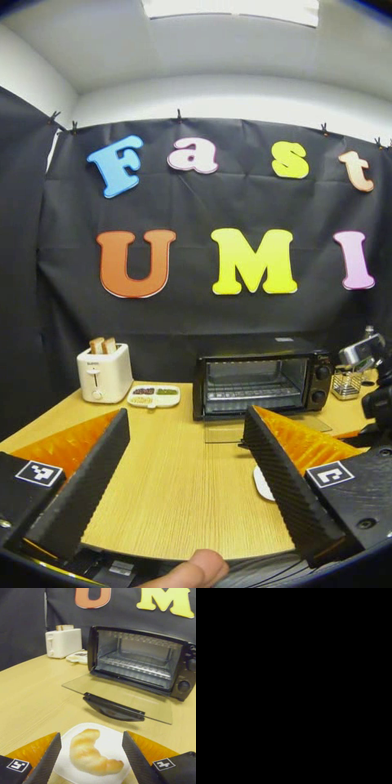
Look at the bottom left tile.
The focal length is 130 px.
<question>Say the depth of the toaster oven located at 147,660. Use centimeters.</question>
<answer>51.2</answer>
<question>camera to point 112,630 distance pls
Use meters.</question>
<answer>0.342</answer>
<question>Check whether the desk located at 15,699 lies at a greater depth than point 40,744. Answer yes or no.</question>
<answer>Yes</answer>
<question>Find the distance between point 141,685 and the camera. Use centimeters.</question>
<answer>38.1</answer>
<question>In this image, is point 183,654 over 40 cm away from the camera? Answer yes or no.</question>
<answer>No</answer>
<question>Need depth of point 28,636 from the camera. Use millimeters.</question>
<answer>727</answer>
